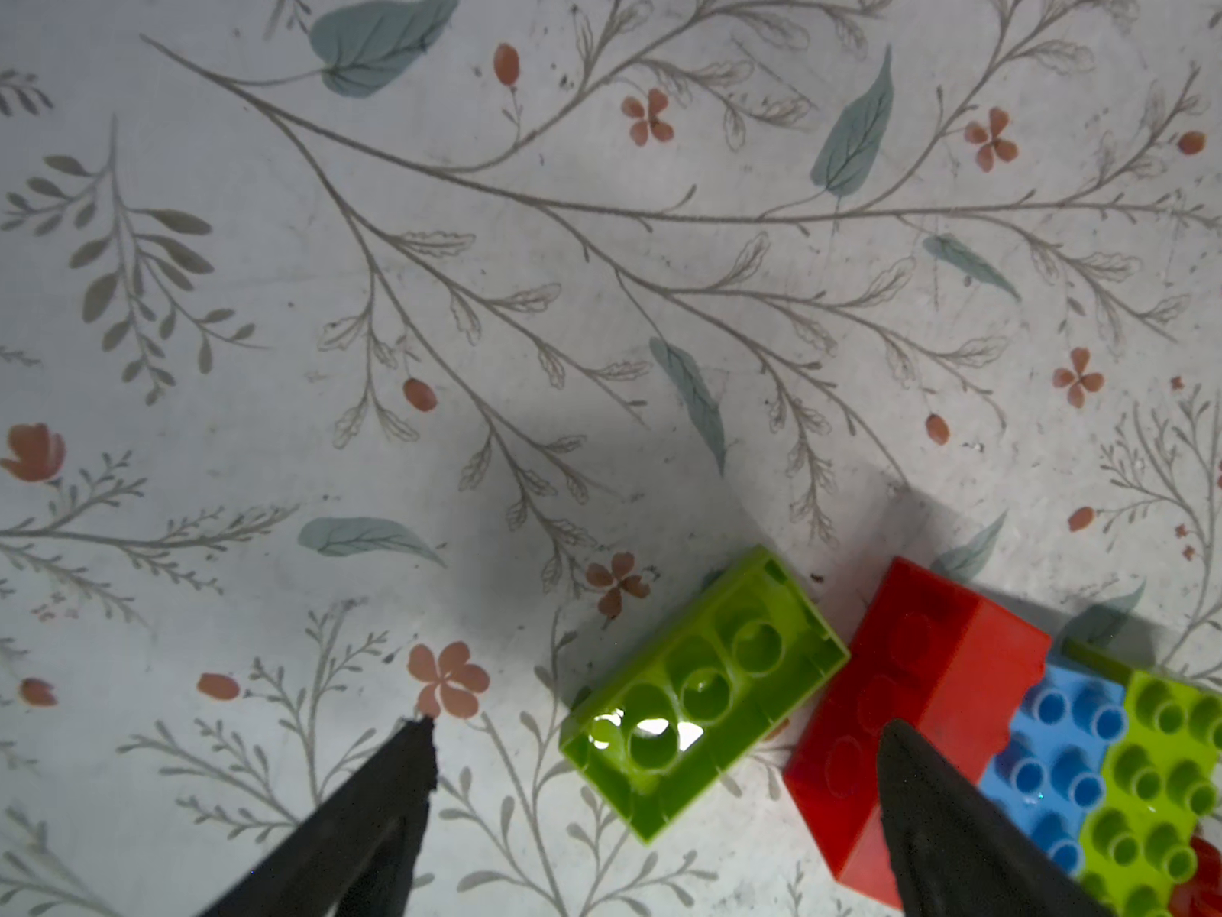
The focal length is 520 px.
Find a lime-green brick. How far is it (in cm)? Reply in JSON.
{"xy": [751, 651], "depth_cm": 12.1}
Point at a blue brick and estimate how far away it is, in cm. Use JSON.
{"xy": [1042, 781], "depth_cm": 11.8}
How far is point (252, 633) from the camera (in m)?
0.12
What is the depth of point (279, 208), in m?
0.11
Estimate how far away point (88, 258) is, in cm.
10.8
